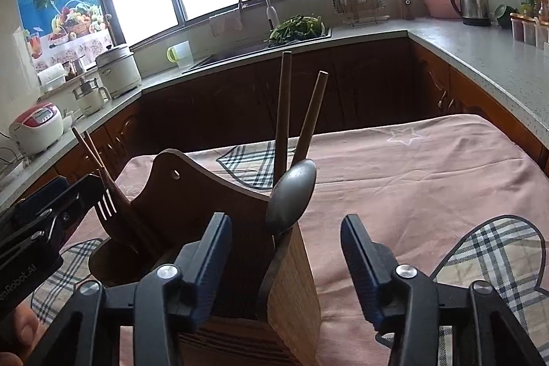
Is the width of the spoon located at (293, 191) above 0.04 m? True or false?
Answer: False
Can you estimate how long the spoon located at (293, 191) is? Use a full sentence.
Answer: A ruler laid along the spoon located at (293, 191) would read about 0.036 m.
